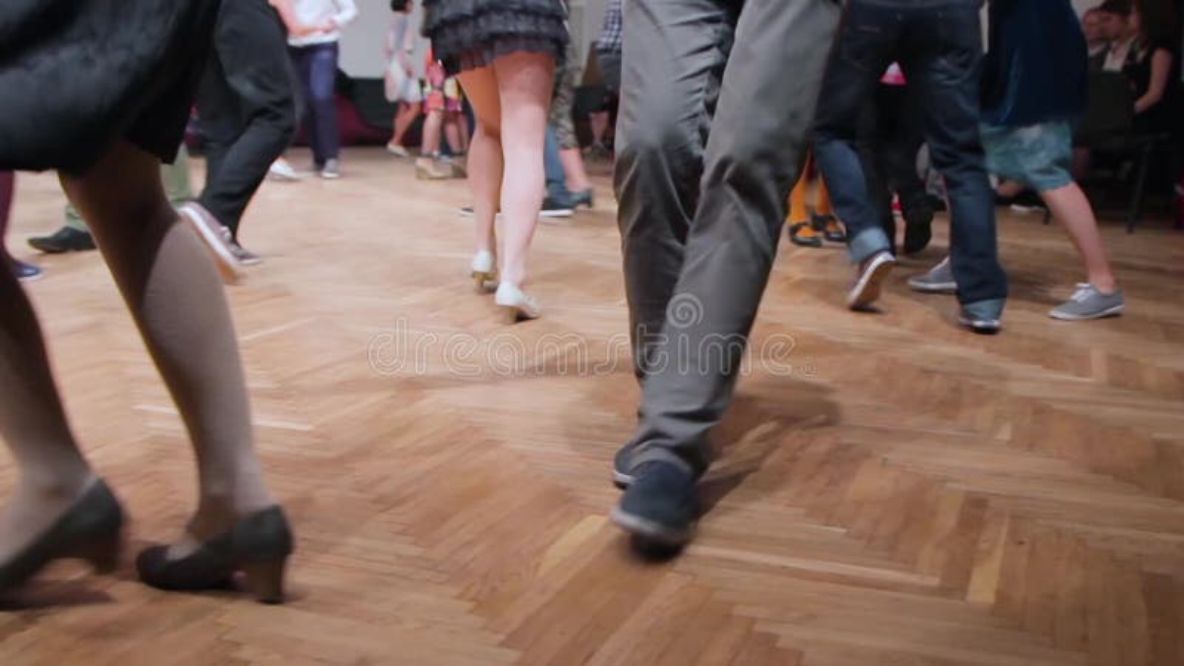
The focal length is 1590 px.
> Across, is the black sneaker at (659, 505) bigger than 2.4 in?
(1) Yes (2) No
(1) Yes
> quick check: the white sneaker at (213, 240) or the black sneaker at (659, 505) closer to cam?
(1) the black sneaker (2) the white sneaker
(1) the black sneaker
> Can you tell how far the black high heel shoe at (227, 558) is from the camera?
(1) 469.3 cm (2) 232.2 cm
(2) 232.2 cm
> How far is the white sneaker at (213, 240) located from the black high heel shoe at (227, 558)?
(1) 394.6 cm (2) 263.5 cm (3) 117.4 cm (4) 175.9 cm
(4) 175.9 cm
